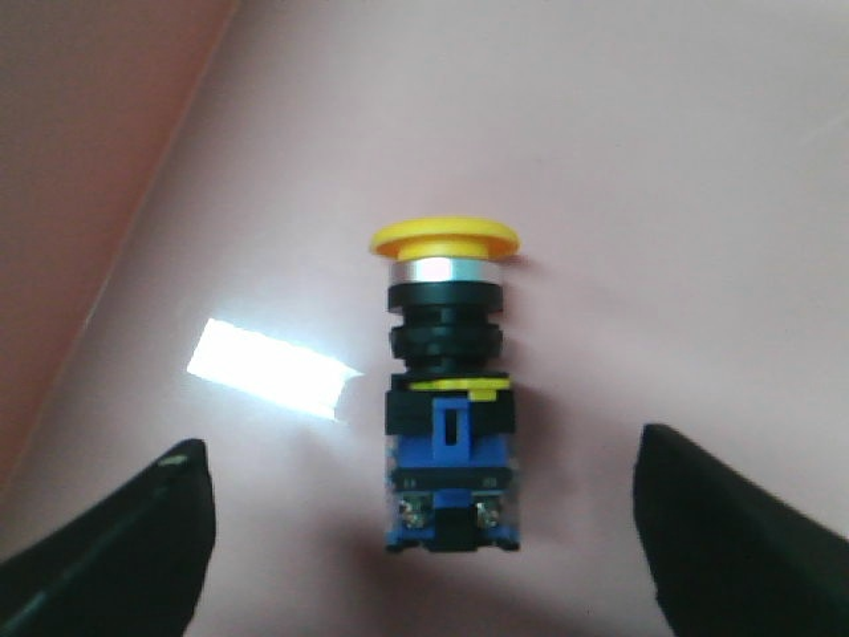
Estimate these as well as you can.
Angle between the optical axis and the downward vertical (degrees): 9
